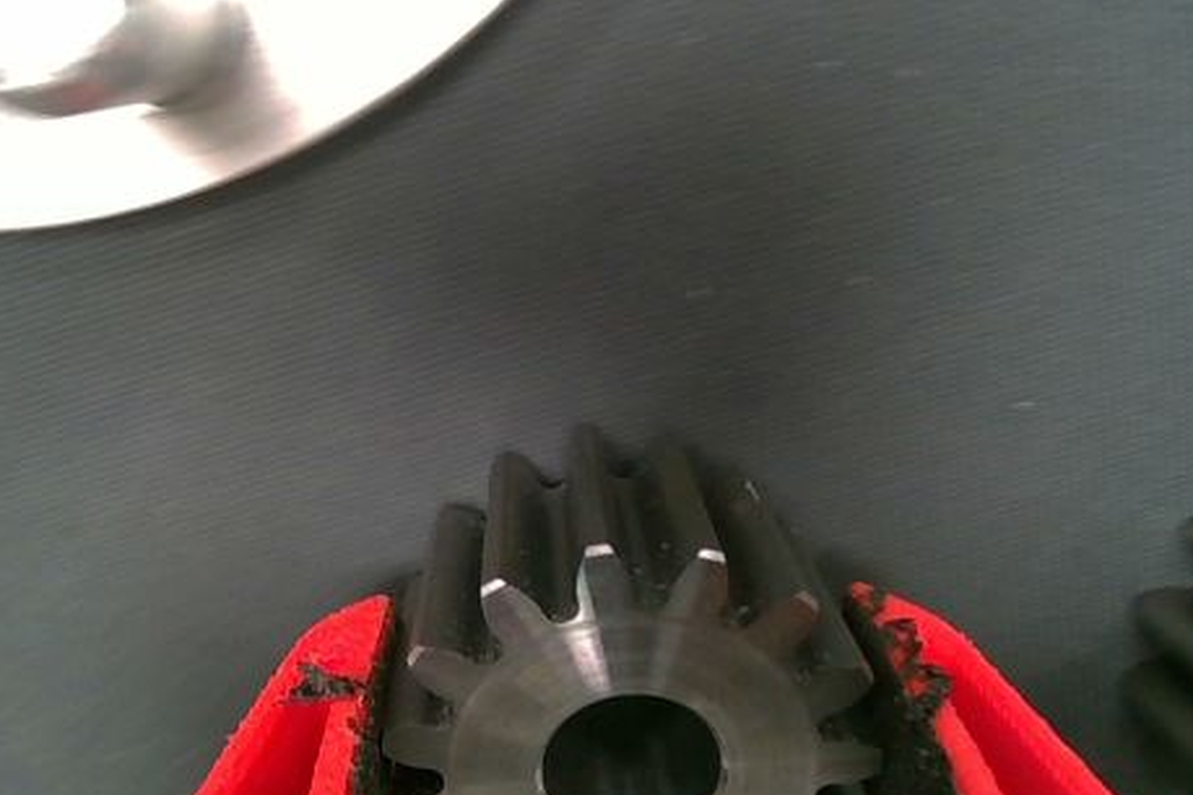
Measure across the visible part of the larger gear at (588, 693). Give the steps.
True span: about 3.9 cm
Opposite edges: (405, 658), (872, 748)
Apparent span = sqrt((872 - 405)^2 + (748 - 658)^2) = 476 px
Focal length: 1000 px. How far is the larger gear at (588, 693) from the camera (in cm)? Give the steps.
Distance from the camera = focal length * true span / apparent span = 1000 * 3.9 / 476 = 8.2 cm
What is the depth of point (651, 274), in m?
0.100
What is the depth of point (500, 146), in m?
0.096
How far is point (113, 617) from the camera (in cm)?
10.8
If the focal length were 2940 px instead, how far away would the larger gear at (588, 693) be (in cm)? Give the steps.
Distance from the camera = focal length * true span / apparent span = 2940 * 3.9 / 476 = 24.1 cm
